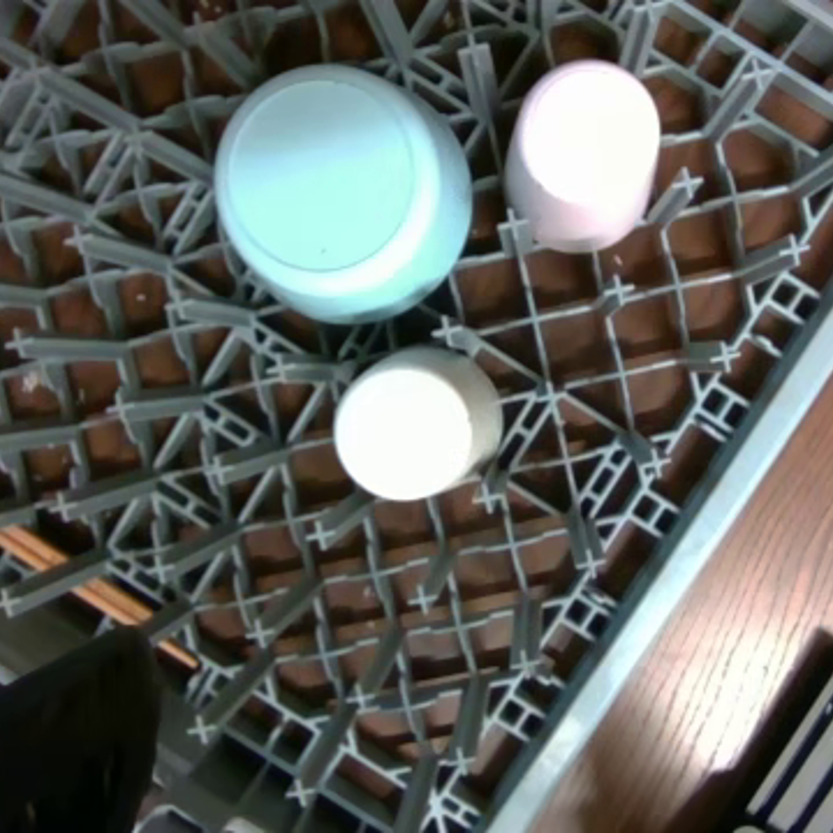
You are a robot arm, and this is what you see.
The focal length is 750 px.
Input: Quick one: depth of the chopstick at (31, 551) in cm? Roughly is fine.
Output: 41
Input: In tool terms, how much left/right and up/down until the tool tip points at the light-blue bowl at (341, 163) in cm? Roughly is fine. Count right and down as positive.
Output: -8, -4
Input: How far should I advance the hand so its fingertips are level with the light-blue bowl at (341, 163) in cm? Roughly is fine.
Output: 26
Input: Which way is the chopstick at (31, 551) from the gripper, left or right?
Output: left
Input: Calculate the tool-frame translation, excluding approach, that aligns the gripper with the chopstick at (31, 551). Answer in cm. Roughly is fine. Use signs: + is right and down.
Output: -27, 17
